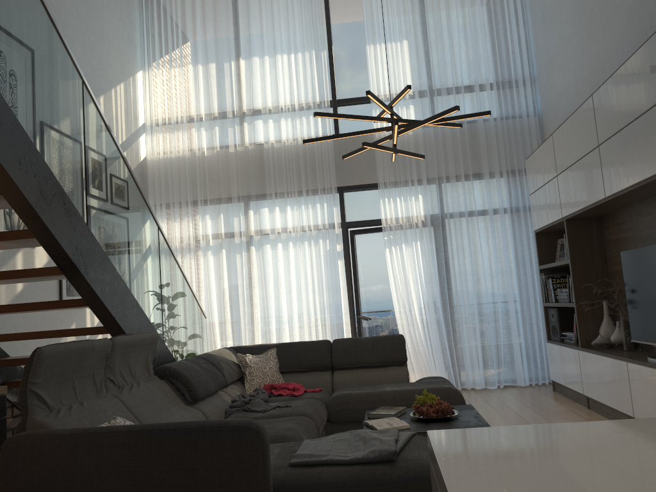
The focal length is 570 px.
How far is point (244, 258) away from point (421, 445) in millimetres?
4495

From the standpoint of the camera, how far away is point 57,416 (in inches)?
95.3

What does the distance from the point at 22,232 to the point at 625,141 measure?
12.0 feet

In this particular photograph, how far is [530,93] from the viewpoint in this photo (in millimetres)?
6584

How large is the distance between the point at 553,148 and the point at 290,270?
313cm

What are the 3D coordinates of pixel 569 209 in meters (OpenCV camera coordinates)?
(2.10, -0.32, 4.92)

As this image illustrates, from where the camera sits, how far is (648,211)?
4206 millimetres

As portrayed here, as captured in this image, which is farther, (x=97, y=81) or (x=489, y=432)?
(x=97, y=81)

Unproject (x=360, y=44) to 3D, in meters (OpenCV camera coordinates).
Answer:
(0.41, -2.54, 7.17)

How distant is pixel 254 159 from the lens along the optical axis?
694cm

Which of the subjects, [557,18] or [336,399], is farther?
[557,18]

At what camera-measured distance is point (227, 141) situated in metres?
6.99

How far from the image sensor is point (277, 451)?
2.62 m

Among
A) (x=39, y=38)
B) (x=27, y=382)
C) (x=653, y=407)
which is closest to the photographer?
(x=27, y=382)

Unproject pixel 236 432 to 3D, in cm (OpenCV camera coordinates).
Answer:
(-35, 70, 213)

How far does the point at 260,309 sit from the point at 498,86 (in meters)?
3.85

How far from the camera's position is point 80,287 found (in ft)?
10.3

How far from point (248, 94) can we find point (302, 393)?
13.3ft

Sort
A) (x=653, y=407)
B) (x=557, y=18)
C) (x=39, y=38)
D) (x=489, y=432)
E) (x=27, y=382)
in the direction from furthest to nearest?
(x=557, y=18) > (x=653, y=407) > (x=39, y=38) > (x=27, y=382) > (x=489, y=432)

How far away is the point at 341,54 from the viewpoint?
7182 mm

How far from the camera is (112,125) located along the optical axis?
6254mm

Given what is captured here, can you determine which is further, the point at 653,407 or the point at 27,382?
the point at 653,407

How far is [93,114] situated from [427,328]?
4275 millimetres
